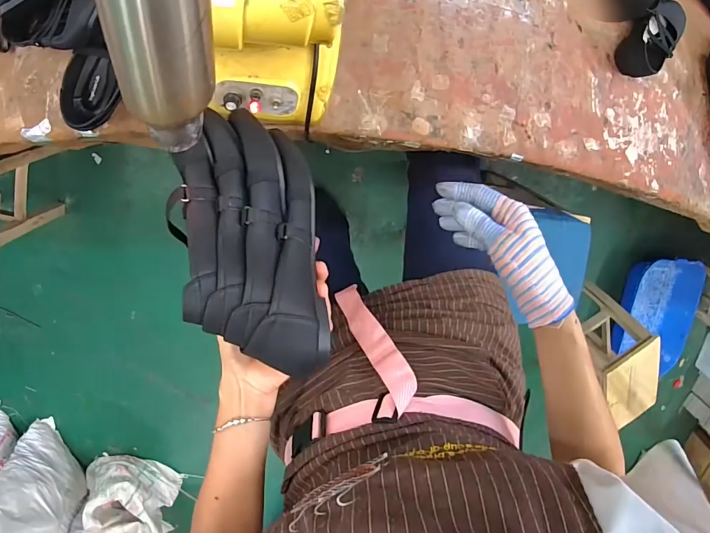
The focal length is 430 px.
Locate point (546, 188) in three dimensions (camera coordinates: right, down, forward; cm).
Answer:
(66.6, -27.1, 135.8)

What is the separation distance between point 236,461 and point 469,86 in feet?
1.812

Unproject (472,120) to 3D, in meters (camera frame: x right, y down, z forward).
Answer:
(0.174, -0.208, 0.579)

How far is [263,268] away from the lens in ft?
1.105

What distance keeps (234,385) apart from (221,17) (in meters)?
0.340

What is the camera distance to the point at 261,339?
1.098ft

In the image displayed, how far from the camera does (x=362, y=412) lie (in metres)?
0.404

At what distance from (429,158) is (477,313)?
0.395m

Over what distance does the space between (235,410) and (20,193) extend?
0.978 m

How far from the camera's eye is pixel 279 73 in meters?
0.454

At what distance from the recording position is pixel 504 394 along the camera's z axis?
1.434ft

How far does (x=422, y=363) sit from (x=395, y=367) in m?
0.037

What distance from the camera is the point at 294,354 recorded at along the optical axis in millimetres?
346

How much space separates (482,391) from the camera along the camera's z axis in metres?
0.428

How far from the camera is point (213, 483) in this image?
13.81 inches

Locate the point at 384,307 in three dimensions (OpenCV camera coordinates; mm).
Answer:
(39, 53, 562)

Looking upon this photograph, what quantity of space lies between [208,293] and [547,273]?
27.8cm

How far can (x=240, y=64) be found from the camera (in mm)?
440
